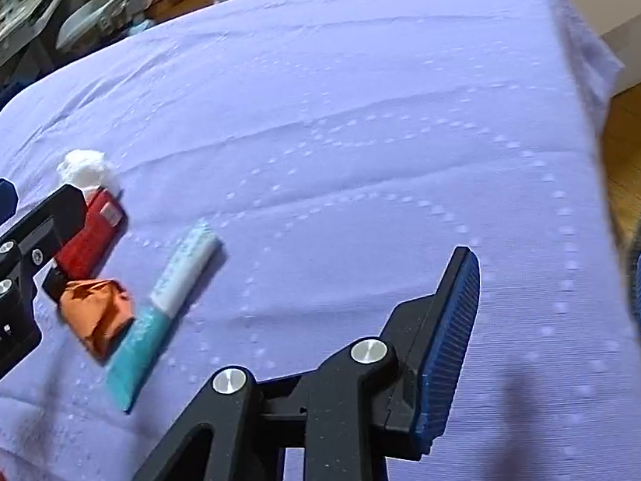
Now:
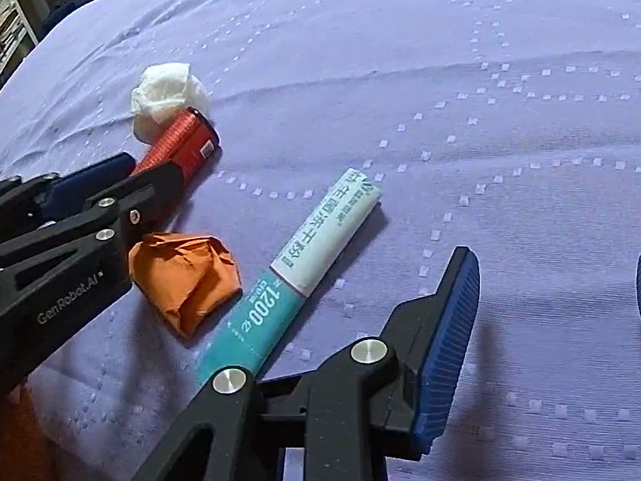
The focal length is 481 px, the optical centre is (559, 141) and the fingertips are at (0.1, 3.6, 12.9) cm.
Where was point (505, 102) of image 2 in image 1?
[318, 152]
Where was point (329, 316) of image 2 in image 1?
[188, 332]
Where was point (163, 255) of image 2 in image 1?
[80, 296]
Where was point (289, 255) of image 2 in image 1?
[159, 287]
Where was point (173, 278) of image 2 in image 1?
[87, 312]
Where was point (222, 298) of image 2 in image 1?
[121, 324]
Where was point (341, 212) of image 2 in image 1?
[191, 252]
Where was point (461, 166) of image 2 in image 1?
[280, 209]
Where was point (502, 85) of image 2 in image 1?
[319, 138]
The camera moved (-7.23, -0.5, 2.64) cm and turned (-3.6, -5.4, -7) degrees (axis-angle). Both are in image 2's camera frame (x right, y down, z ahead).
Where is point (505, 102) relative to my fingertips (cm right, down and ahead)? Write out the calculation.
Match in image 1: (318, 152)
Lens distortion: too large to triangulate
Depth by eye ≈ 19.0 cm
Right of the camera = (x − centre x) × depth ÷ focal length = (505 − 559) × 19.0 ÷ 481 = -2.1 cm
Down from the camera = (y − centre y) × depth ÷ focal length = (102 − 141) × 19.0 ÷ 481 = -1.5 cm
From the fingertips = (right, down, depth) − fingertips = (-2.1, -1.5, 19.0) − (0.1, 3.6, 12.9) = (-2.2, -5.1, 6.1) cm
Would the fingertips close on that exact spot? no
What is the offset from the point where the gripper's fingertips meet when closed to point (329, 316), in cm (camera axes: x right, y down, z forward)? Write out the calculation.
Match in image 1: (188, 332)
Lens distortion: too large to triangulate
Depth by eye ≈ 13.0 cm
Right of the camera ≈ -7.2 cm
Down from the camera ≈ 5.4 cm
From the fingertips = (right, down, depth) − fingertips = (-7.2, 5.4, 13.0) − (0.1, 3.6, 12.9) = (-7.3, 1.8, 0.1) cm
Would the fingertips close on that exact spot? no
